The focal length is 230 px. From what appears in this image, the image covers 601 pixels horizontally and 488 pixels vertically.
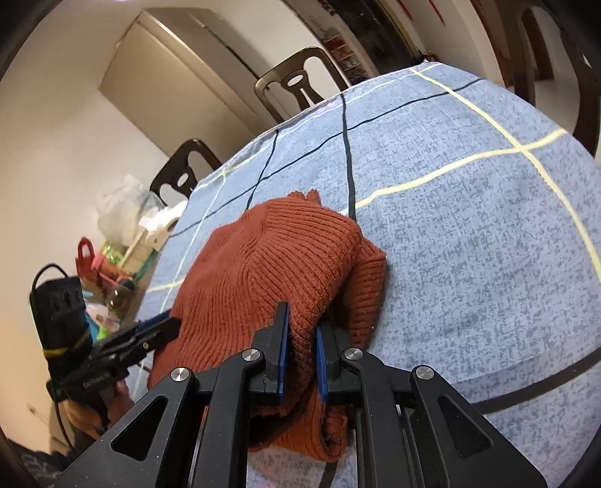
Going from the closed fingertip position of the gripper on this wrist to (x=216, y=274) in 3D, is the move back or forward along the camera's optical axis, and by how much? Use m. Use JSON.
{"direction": "forward", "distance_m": 0.055}

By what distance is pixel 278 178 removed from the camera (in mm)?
319

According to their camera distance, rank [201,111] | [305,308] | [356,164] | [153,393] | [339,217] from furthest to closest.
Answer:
[201,111] > [356,164] > [339,217] > [305,308] > [153,393]

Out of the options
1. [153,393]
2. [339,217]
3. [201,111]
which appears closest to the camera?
[153,393]

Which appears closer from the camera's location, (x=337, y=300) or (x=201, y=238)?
(x=337, y=300)

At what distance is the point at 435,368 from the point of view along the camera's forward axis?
8.3 centimetres

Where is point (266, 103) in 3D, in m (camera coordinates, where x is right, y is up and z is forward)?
(-0.157, 0.722, 0.948)

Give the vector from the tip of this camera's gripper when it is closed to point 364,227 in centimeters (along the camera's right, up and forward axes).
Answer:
(4.8, 5.5, 3.5)

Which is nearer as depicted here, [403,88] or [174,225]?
[403,88]

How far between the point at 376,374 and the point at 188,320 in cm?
15.5

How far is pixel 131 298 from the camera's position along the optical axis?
1.952 ft

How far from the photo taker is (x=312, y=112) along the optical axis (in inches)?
16.64

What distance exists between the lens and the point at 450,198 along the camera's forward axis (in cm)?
12.7

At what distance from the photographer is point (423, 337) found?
0.10 meters

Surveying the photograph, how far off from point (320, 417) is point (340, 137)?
0.30m

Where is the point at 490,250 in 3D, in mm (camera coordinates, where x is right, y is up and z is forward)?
(103, 1, 93)

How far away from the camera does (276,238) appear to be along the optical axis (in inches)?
6.33

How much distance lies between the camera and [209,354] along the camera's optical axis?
0.434ft

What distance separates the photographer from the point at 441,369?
0.266 feet

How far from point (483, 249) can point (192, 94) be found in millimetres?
1293

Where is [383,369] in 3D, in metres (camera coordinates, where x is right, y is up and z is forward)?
(0.029, -0.040, 0.068)

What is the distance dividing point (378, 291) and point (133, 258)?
801mm

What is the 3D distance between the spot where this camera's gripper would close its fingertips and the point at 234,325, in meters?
0.04

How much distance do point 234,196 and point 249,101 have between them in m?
0.88

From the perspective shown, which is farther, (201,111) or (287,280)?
(201,111)

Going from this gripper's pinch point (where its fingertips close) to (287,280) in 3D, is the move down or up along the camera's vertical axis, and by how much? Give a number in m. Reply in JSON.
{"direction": "up", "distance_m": 0.021}

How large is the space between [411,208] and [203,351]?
6.81 inches
